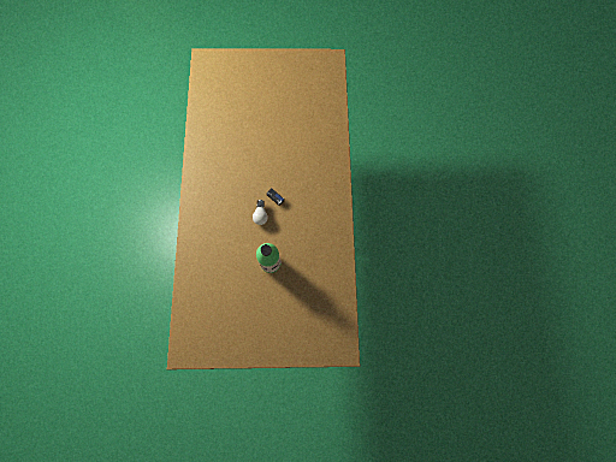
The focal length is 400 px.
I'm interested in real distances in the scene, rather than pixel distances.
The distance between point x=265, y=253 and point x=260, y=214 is 208 mm.
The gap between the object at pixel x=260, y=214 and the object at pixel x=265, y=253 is 91 mm.
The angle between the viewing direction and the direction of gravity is 16 deg.
